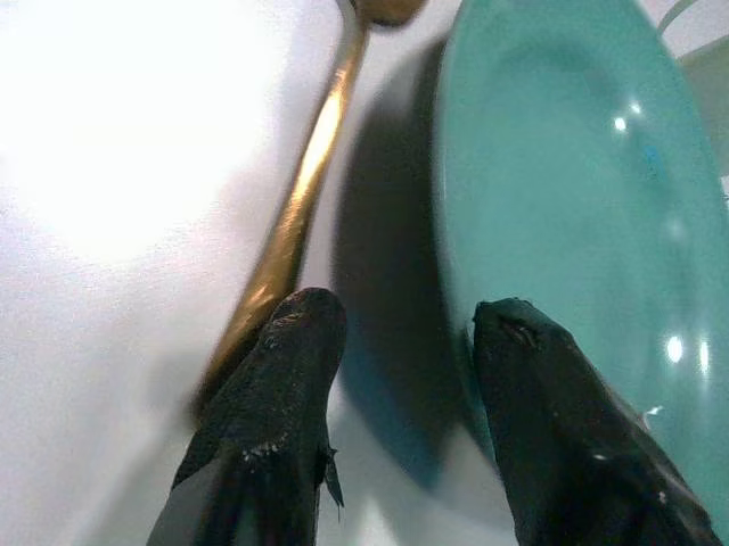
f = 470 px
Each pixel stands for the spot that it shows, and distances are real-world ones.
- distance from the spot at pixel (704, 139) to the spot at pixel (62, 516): 258 mm.
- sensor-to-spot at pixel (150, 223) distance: 95 mm.
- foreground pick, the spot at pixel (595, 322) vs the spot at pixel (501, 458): The spot at pixel (501, 458).
